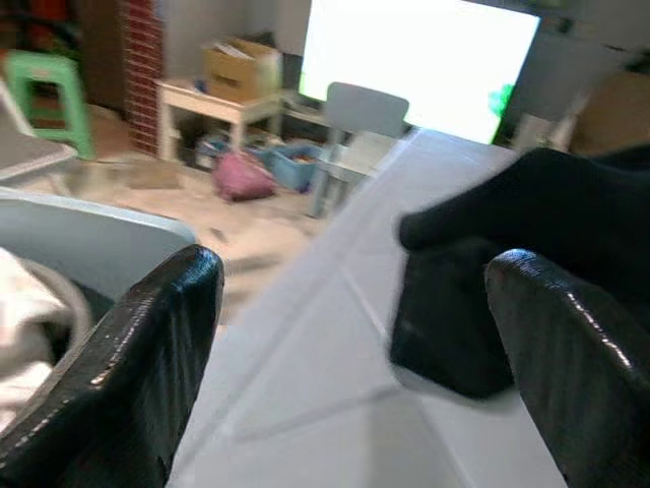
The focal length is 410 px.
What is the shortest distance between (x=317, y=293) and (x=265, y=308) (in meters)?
0.04

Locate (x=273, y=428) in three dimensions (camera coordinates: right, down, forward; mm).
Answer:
(-21, 76, 165)

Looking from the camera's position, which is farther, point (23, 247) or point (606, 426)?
point (23, 247)

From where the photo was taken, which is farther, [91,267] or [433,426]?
[91,267]

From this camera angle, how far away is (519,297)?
8.8 centimetres

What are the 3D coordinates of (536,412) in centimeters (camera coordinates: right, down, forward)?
(4.3, 3.5, 8.3)

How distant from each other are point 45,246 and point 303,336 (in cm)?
38.5

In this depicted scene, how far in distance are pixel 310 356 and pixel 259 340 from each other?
0.03m

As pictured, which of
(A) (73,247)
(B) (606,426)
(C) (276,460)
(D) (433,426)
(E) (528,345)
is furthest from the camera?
(A) (73,247)

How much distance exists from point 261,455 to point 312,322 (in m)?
0.08

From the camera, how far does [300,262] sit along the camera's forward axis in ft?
0.90

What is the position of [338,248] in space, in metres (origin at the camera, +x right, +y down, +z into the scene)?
(0.010, 0.006, 0.304)

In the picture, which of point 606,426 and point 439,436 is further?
point 439,436

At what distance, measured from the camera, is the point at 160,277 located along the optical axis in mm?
77

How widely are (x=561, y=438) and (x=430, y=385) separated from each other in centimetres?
13.1

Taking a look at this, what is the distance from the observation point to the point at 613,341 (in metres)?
0.06

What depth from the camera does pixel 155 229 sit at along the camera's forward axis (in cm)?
44.3

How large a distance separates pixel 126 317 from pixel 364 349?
165 mm

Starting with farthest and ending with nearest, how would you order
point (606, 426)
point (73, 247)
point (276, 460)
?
point (73, 247)
point (276, 460)
point (606, 426)

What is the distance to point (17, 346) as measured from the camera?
0.986 ft

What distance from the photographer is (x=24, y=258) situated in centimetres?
45.4

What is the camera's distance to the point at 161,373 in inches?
2.58

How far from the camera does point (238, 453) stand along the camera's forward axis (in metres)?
0.15
